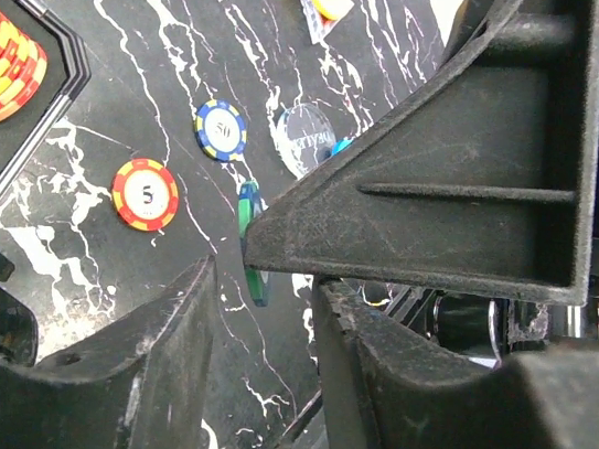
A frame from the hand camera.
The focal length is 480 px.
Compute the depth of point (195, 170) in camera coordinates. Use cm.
roughly 28.7 centimeters
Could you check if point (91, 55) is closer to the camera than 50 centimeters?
yes
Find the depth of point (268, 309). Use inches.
roughly 12.5 inches
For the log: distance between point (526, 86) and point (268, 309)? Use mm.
roughly 231 millimeters
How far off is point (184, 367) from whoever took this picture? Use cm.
roughly 8.6 centimeters
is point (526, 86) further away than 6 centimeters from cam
yes
